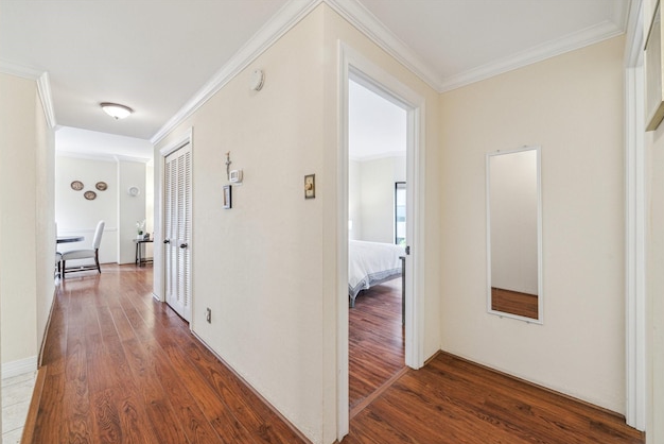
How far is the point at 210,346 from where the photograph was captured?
2540mm

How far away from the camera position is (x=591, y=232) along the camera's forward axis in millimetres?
1801

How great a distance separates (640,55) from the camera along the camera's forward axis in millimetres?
1492

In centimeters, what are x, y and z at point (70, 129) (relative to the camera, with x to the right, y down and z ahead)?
(-421, -150, 450)

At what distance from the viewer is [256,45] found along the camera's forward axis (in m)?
1.89

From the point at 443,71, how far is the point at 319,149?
158cm

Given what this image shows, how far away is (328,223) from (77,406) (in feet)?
6.64

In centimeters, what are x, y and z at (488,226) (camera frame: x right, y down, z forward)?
(125, 4, 224)

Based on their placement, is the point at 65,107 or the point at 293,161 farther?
the point at 65,107

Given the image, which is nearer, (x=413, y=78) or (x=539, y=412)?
(x=539, y=412)

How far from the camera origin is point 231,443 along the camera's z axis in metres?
1.51

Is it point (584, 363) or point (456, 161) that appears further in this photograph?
point (456, 161)

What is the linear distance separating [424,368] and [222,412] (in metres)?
1.52

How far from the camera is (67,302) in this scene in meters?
3.87

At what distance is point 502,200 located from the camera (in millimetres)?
2180

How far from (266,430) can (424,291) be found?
146 centimetres

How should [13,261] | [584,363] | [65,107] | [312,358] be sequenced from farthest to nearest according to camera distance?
1. [65,107]
2. [13,261]
3. [584,363]
4. [312,358]

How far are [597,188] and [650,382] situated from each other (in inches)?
48.9

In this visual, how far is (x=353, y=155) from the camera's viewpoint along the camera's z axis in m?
6.77

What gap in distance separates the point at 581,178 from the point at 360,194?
5.47m

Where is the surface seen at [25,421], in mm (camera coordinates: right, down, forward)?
(-1818, 1180, 1651)

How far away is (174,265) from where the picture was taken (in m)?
3.52

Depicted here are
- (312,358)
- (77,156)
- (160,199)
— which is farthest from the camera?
(77,156)
